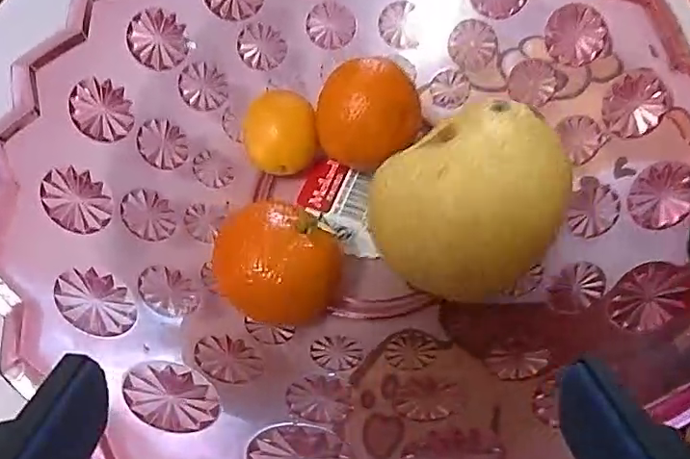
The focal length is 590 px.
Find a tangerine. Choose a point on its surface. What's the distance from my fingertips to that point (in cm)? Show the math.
Where the fingertips would meet: at (325, 355), depth ≈ 13.1 cm
Tangerine: at (273, 254), depth ≈ 19.0 cm
Forward = object depth - fingertip depth = 19.0 - 13.1 = 5.9 cm
Right of the fingertips ≈ -1.7 cm
Down from the fingertips ≈ -1.8 cm
Straight-line distance = sqrt(forward^2 + right^2 + down^2) = sqrt(5.9^2 + (-1.7)^2 + (-1.8)^2) = 6.4 cm
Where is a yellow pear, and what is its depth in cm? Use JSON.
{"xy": [471, 202], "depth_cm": 17.3}
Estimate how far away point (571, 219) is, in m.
0.217
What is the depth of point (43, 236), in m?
0.186
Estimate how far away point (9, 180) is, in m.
0.188
